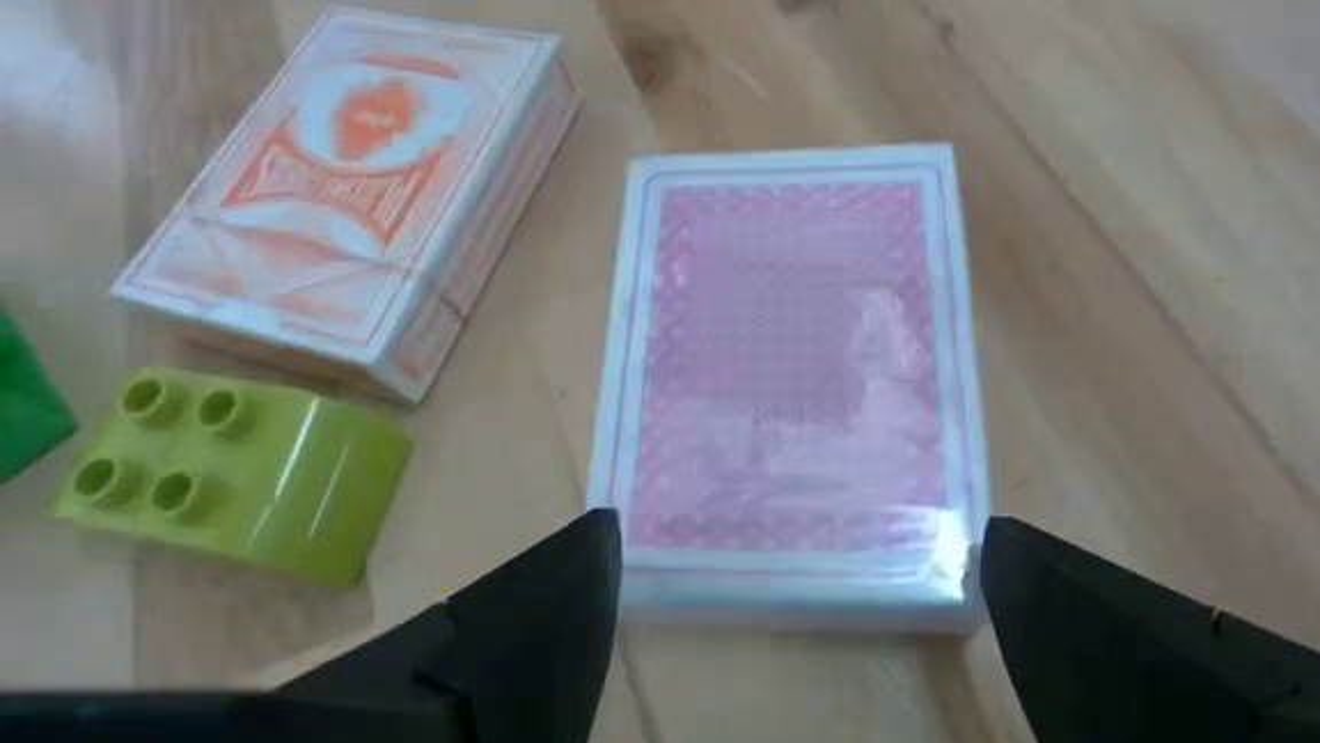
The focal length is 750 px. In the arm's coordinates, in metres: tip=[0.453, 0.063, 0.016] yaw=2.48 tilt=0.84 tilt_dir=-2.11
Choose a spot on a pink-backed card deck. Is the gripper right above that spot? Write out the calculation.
Pink-backed card deck: at (789, 365)
Going straight down, the gripper lands at: (808, 556)
Error right in the image ≈ -0.002 m
Error up in the image ≈ 0.034 m
Image right, in the arm's axes = (cos(yaw), sin(yaw)) = (cos(2.48), sin(2.48)) = (-0.789, 0.614)
Image up, in the arm's axes = (-sin(yaw), cos(yaw)) = (-0.614, -0.789)
Move = error right × image right + error up × image up = -0.002 × (-0.789, 0.614) + 0.034 × (-0.614, -0.789) = (-0.019, -0.028) m
Goal = tip + move = (0.453, 0.063) + (-0.019, -0.028) = (0.434, 0.035) m
Length of the move = √((-0.019)² + (-0.028)²) = 0.034 m
Lined up (within 0.02 m)? 0.034 ≥ 0.02, so no
